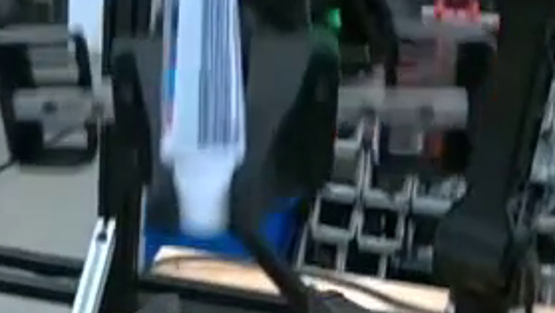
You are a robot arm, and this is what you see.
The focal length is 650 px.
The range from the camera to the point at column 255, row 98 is 8 inches.
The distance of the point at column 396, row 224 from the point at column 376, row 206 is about 4 inches.
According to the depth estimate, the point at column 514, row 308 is 25 inches from the camera.
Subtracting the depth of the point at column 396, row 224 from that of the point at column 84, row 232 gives 20 inches.
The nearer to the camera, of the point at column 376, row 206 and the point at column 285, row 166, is the point at column 285, row 166.
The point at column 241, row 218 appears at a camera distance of 7 inches.
